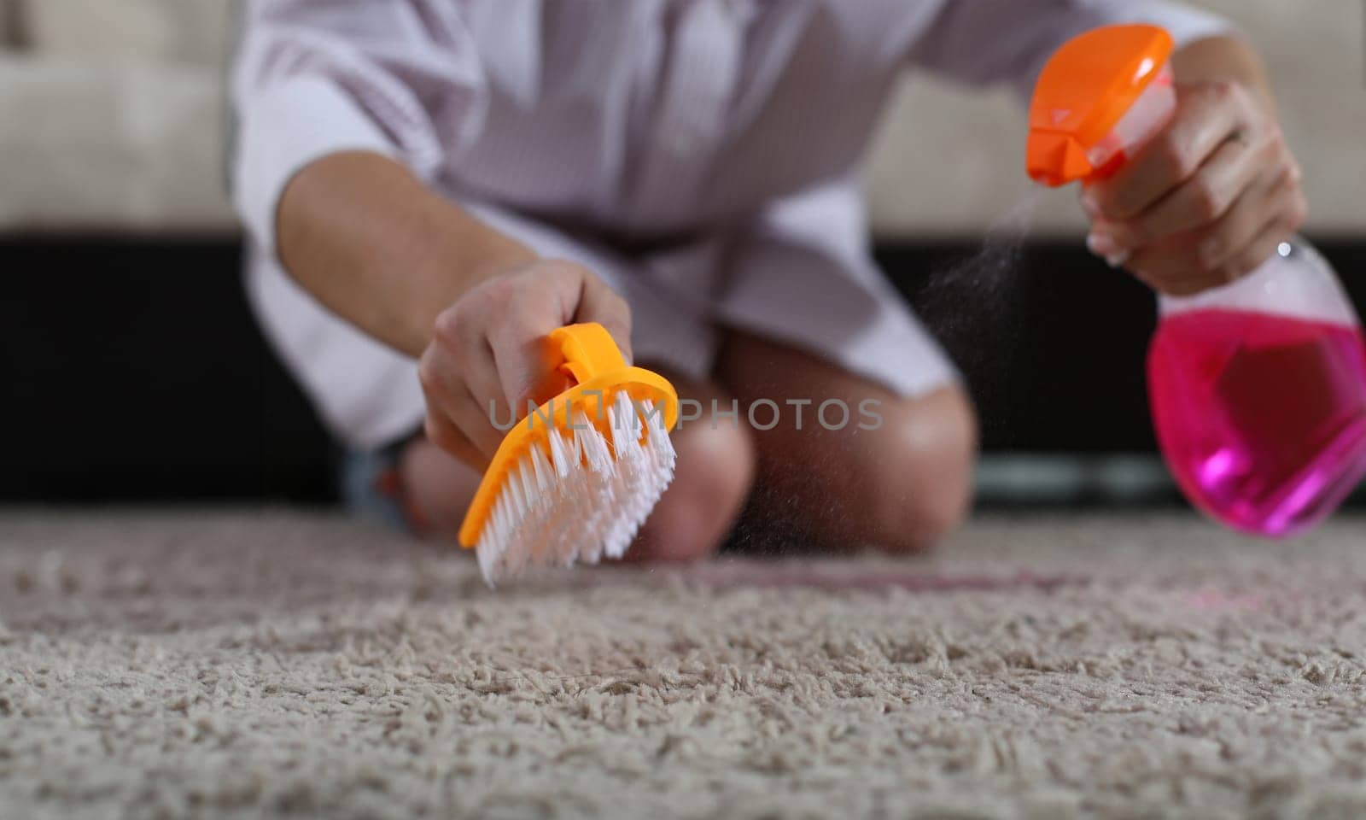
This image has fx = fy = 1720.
Question: What is the distance between the camera and the orange spray nozzle near 1089,97 (metres)? Return JSON.
Answer: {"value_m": 0.722}

Question: depth from camera for the scrub brush near 575,465
(Unit: metres) Return JSON.
Answer: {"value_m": 0.648}

Question: Range to point 488,159 (metres)? Return JSON.
Answer: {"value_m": 1.040}

Question: Is point 639,10 less than 0.5 meters out from the lens? Return JSON.
Answer: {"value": false}

Question: How distant is the scrub brush near 575,465 from the orange spray nozzle near 1089,97 (metres)? Return JSON.
Answer: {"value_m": 0.270}

Question: Say the depth of point 283,200. (Unit: metres) Return JSON.
Answer: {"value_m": 0.810}

Question: If you measured straight from point 488,159 to point 639,10 with a ruler, what would you get (metres)? Return JSON.
Answer: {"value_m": 0.129}

Question: If I'm looking through this camera, how far away is point 312,125 (metres)? Return JSON.
Answer: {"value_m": 0.815}

